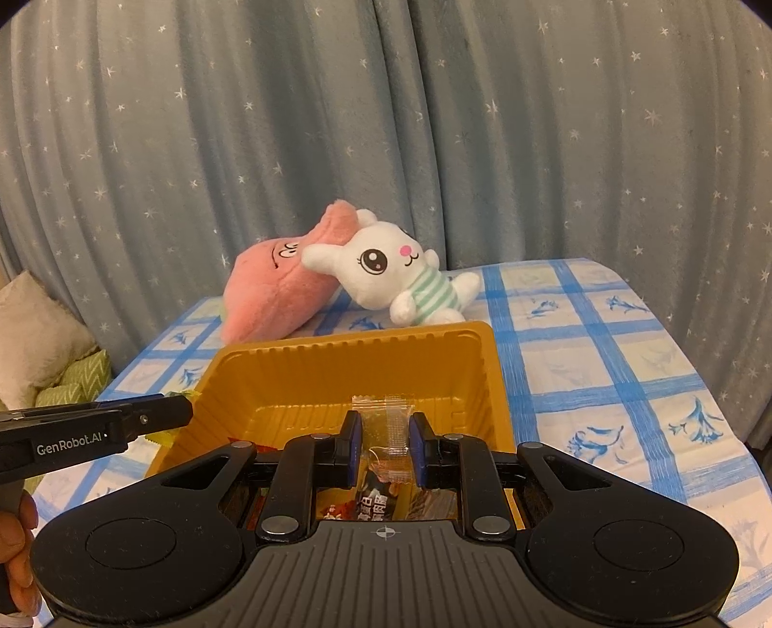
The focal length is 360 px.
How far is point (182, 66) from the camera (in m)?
0.462
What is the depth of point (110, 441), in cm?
10.5
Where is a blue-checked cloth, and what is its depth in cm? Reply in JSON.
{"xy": [599, 382], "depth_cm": 30.2}
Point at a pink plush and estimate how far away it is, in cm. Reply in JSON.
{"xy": [271, 295], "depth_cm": 41.3}
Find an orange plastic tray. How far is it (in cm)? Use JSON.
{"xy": [266, 393], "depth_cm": 35.2}
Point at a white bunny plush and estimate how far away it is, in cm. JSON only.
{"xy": [384, 269], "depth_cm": 36.3}
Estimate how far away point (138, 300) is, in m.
0.768
